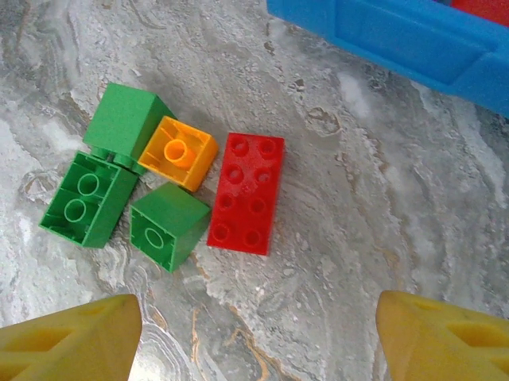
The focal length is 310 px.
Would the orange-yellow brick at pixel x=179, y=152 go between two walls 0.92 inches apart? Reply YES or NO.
NO
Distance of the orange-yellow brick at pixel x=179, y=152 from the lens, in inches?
7.0 inches
